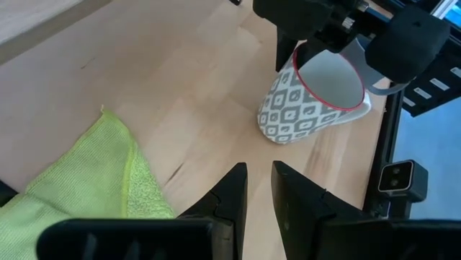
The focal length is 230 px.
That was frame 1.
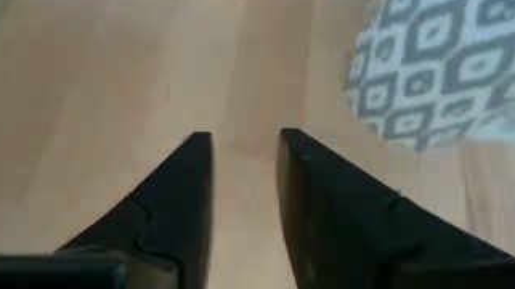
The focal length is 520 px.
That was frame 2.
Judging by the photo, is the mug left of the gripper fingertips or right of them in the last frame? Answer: right
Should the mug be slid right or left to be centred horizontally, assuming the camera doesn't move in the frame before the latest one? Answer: left
